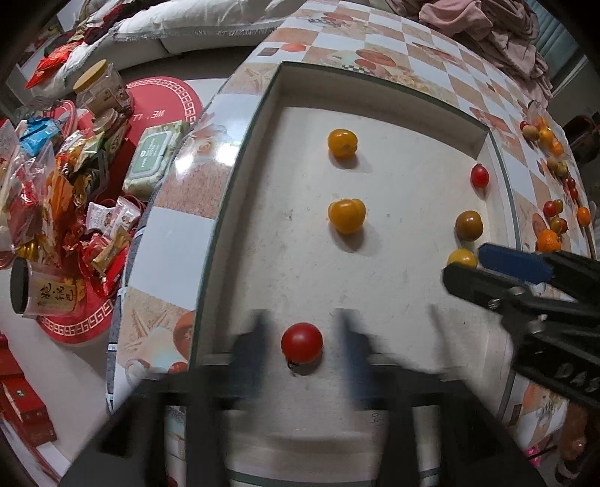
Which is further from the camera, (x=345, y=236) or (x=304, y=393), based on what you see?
(x=345, y=236)

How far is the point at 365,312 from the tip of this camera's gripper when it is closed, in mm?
39

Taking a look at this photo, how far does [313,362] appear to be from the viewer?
0.411ft

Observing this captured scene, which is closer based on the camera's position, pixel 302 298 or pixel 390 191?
pixel 302 298

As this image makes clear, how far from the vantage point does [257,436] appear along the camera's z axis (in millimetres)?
112

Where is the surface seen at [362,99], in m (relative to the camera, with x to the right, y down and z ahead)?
(0.054, -0.141, 0.169)

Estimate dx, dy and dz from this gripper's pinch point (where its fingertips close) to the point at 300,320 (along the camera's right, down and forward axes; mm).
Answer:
(-1, 3, 0)

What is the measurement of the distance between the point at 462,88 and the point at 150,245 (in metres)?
0.42

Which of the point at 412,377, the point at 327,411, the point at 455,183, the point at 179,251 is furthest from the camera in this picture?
the point at 455,183

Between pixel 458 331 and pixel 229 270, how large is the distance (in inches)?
6.49

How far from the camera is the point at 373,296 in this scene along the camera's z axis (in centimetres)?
13.6

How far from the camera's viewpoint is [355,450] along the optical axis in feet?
0.37

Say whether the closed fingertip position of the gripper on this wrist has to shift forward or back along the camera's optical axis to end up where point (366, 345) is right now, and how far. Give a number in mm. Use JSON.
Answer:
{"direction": "back", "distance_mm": 45}

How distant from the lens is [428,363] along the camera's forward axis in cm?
12.8

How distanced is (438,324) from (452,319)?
0.046ft

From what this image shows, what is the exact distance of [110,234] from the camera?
281mm

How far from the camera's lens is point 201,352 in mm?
105

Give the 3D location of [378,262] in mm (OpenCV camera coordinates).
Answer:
(48, 4, 141)

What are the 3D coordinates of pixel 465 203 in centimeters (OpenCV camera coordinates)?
(13.9, -4.4, 15.8)

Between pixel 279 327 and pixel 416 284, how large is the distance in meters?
0.09

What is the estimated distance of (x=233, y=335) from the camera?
12.7 cm

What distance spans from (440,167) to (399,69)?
0.528ft

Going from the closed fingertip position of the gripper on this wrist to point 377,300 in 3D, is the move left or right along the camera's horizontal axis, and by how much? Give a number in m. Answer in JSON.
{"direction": "right", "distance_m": 0.047}

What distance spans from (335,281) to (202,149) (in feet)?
0.47

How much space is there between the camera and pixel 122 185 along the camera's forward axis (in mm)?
304

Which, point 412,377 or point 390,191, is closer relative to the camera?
point 412,377

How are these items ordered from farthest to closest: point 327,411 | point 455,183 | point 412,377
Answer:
point 455,183 > point 327,411 > point 412,377
